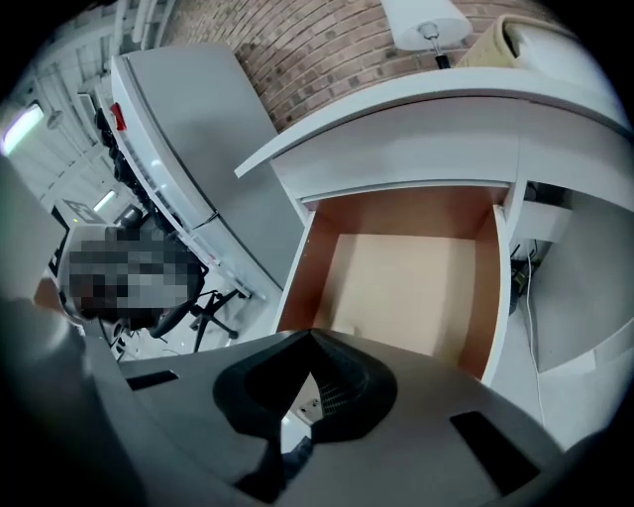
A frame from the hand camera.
[request] Estimate the camera's range to point (427, 204). Use centimeters. Tell me briefly.
[reply] Looks like 16.3 cm.
[request] What depth would a depth sensor at the camera report for point (224, 141), in centimeters? Tell me briefly.
[reply] Close to 44.9 cm.
[request] Give me the difference in range between point (283, 317) and point (317, 154), the first being farther. Use centimeters. Tell me briefly.
[reply] Close to 7.9 cm.
[request] is point (230, 268) more distant from the lens than point (351, 237)
[reply] Yes.
[request] What's the distance to point (221, 149) from the camera position, in centimeters? Answer in a sentence.
[reply] I'd say 44.8 cm.
[request] I'd like to know the distance between point (224, 141) and point (230, 268). Use centimeters. Answer in a sentence.
[reply] They're about 76.7 cm apart.
